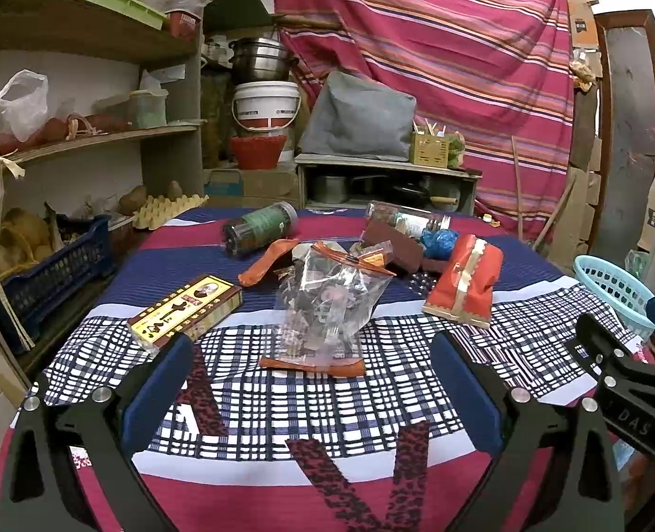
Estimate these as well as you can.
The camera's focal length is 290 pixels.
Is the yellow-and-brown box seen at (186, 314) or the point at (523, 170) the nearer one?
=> The yellow-and-brown box seen at (186, 314).
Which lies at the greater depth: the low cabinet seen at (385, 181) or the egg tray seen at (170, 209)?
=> The low cabinet.
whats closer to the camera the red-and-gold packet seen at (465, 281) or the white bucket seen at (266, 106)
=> The red-and-gold packet.
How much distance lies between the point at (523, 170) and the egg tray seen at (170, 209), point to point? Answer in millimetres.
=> 1846 millimeters.
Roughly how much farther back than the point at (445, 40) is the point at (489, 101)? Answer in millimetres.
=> 172 millimeters.
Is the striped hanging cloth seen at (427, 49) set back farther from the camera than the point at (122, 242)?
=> Yes.
